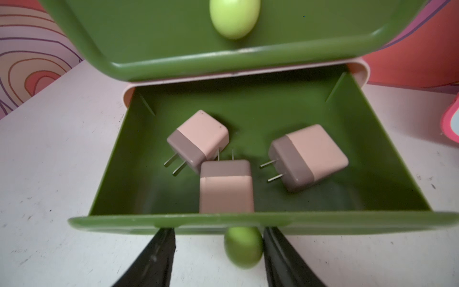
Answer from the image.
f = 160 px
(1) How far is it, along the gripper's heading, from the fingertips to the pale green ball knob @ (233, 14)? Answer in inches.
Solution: 1.2 inches
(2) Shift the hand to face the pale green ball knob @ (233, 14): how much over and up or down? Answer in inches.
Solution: right by 0.2 inches; up by 4.1 inches
